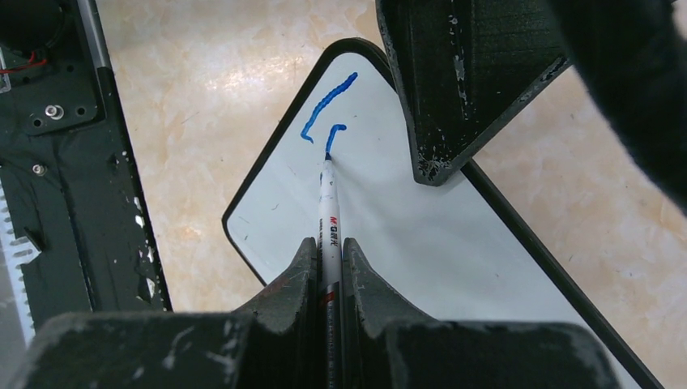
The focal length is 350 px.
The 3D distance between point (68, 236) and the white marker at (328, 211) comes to twenty-nine centimetres.
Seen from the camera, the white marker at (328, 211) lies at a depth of fifteen centimetres.
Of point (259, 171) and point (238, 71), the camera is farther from point (238, 71).
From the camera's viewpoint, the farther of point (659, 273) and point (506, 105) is point (659, 273).
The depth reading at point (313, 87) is seventeen centimetres.
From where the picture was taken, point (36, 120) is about thirty-one centimetres away.
